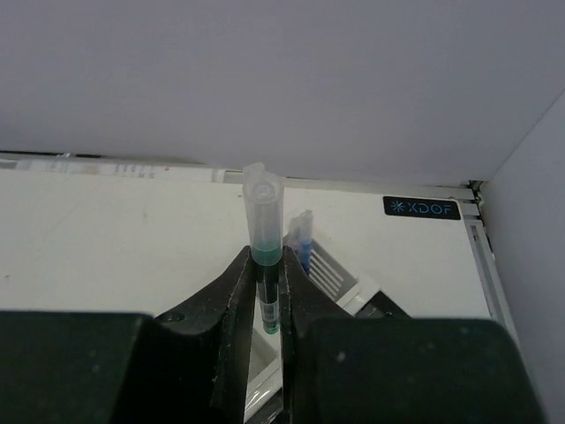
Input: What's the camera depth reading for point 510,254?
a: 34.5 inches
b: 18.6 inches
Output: b: 18.6 inches
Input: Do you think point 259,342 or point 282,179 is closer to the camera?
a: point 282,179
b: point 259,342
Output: b: point 259,342
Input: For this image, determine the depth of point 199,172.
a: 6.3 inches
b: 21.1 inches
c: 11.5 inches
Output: b: 21.1 inches
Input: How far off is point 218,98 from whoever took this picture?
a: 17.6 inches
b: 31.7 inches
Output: a: 17.6 inches
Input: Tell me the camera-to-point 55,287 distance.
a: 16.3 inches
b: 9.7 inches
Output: a: 16.3 inches
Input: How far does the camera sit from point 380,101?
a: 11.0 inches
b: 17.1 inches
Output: b: 17.1 inches
